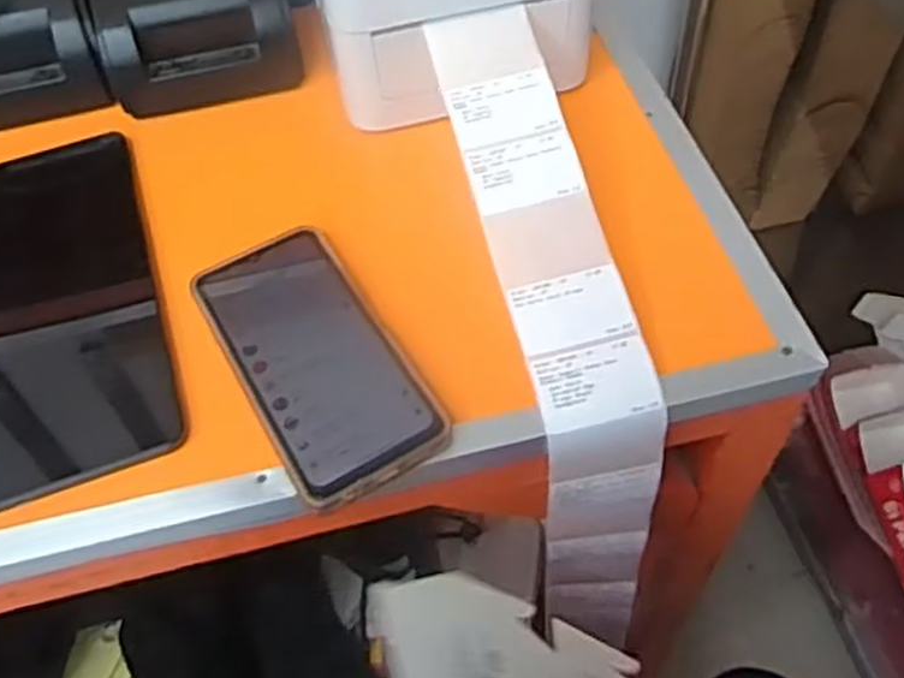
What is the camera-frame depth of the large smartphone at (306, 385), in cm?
46.8
